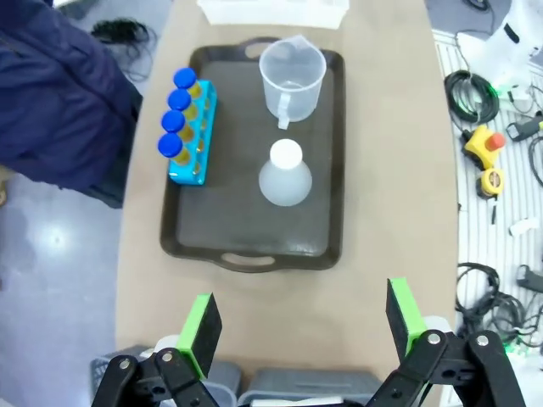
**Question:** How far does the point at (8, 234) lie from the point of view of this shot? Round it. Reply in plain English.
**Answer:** From the viewpoint of this photo, the point at (8, 234) is 59 inches away.

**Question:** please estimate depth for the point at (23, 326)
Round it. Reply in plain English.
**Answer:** The point at (23, 326) sits 55 inches from the camera.

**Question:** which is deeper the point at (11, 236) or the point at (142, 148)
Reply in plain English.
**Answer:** Measured from the camera, the farther of the point at (11, 236) and the point at (142, 148) is the point at (11, 236).

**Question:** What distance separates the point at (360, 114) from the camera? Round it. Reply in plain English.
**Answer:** From the lens, the point at (360, 114) is about 21 inches away.

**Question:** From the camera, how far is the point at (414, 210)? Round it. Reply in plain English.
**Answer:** The camera sees the point at (414, 210) at a depth of 19 inches.

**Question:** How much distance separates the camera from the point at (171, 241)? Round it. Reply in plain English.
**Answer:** The estimated depth of the point at (171, 241) from the camera is 19 inches.

